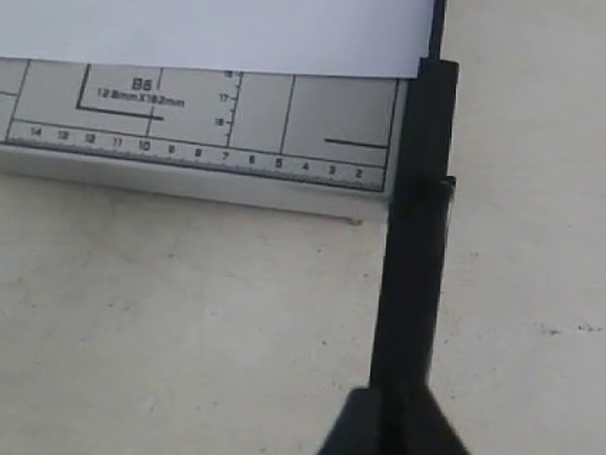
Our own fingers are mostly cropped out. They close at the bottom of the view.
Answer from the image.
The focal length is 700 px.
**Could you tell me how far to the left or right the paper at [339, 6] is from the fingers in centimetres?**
1.8 centimetres to the left

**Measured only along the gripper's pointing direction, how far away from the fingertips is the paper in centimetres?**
20.0 centimetres

